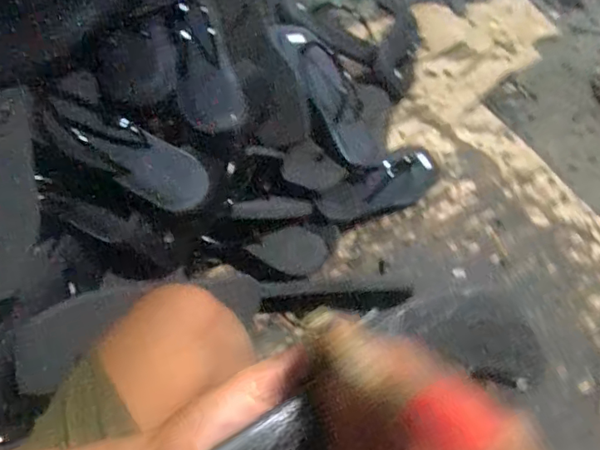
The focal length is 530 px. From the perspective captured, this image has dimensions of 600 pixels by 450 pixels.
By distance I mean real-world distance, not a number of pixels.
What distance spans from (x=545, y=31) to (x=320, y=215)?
0.673 m

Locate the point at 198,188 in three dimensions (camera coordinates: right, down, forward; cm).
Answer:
(-11.6, -4.2, 60.0)

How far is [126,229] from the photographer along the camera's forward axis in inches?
23.70

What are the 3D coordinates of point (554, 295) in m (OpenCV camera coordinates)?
(0.332, 0.091, 0.688)

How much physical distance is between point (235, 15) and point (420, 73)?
383 millimetres

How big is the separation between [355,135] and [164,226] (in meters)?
0.292

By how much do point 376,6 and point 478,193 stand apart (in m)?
0.551

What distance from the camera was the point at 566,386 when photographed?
0.614 meters

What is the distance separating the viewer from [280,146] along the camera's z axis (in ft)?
2.337

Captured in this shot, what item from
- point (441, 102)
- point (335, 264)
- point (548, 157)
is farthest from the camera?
point (441, 102)

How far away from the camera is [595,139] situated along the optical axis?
86.2 cm

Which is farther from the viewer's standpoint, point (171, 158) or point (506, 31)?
point (506, 31)

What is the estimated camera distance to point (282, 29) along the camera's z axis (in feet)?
2.482

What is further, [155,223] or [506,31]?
[506,31]

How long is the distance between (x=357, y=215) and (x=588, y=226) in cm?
33.7

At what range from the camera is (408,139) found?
87.3 centimetres

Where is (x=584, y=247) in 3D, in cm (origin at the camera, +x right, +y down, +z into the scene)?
(38.7, 3.0, 72.0)

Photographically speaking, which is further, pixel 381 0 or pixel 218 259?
pixel 381 0

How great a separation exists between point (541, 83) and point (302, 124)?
49.3 centimetres

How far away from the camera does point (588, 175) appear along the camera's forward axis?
836 millimetres

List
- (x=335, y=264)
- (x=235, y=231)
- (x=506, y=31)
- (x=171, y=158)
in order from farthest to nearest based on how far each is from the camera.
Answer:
(x=506, y=31) → (x=335, y=264) → (x=235, y=231) → (x=171, y=158)

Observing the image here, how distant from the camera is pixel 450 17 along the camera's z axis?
3.481 ft

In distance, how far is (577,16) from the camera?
1.064m
